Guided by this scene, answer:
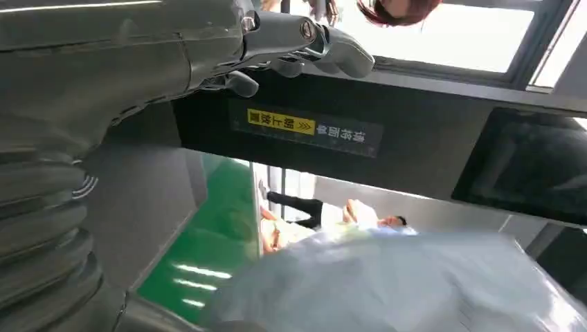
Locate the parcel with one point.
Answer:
(394, 283)

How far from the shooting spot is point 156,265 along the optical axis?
0.369 metres
